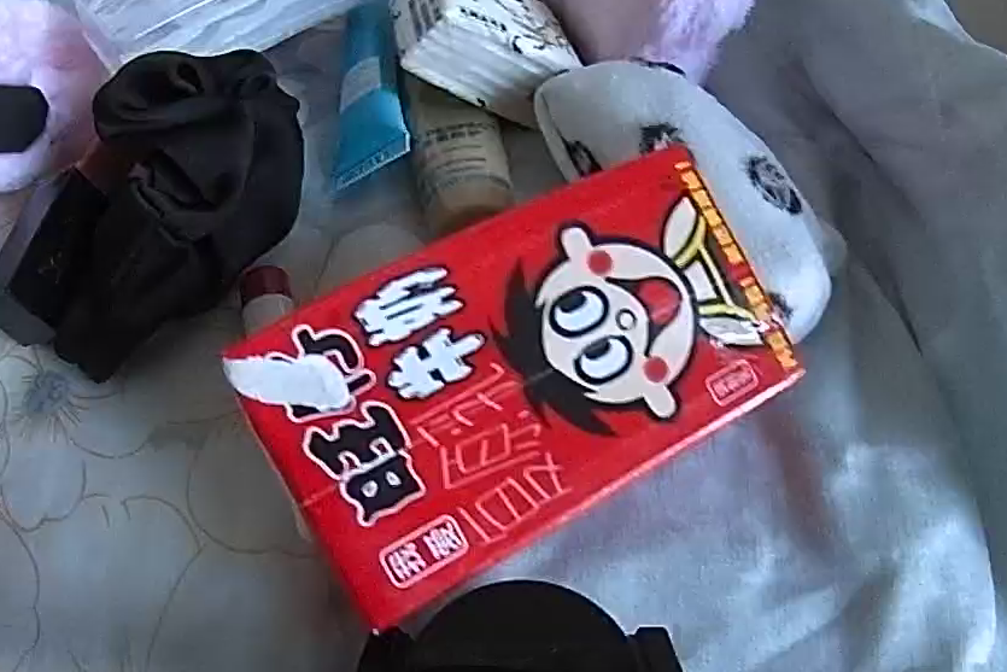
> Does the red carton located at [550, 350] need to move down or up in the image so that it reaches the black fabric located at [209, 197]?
Up.
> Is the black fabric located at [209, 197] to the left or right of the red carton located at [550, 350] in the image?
Left.
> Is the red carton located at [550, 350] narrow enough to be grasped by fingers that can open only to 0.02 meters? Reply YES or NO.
NO.
